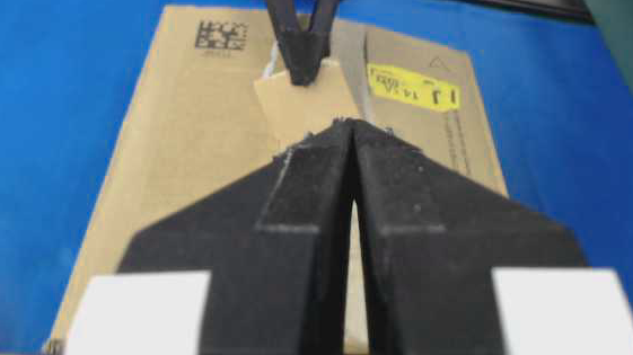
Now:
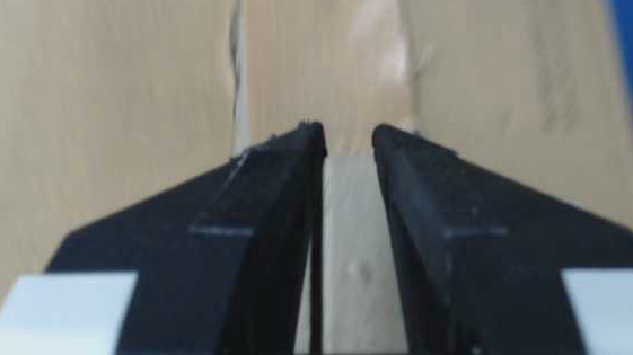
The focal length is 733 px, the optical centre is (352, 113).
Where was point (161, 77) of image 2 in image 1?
[237, 128]
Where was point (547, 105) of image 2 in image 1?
[454, 162]
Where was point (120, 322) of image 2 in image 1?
on the gripper
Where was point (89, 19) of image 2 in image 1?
[197, 100]
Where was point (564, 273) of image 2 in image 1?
on the gripper
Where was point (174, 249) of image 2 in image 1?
on the gripper
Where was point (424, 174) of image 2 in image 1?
on the gripper
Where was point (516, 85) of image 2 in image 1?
[436, 151]
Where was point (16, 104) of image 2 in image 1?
[157, 133]
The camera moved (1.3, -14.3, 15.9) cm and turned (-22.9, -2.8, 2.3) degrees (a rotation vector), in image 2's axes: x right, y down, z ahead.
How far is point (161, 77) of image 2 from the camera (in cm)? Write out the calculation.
In image 1: (237, 128)
Lens distortion: small
Without the rotation = (237, 128) rotated by (22.9, 2.8, -2.3) degrees = (261, -174)
Shift in y = -174 - 77 = -251 px
Pixels from centre = -174 - 113 = -287 px
Depth = (focal length · move down - pixels from centre · move ahead) / shift = (733 · (-14.3) - (-287) · 15.9) / (-251) = (-10481.9 - (-4563.3)) / (-251) = -5918.6 / (-251) = 23.6 cm
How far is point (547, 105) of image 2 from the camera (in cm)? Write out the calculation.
In image 1: (454, 162)
Lens distortion: small
Without the rotation = (454, 162) rotated by (22.9, 2.8, -2.3) degrees = (494, -147)
Shift in y = -147 - 105 = -252 px
Pixels from centre = -147 - 113 = -260 px
Depth = (focal length · move down - pixels from centre · move ahead) / shift = (733 · (-14.3) - (-260) · 15.9) / (-252) = (-10481.9 - (-4134)) / (-252) = -6347.9 / (-252) = 25.2 cm
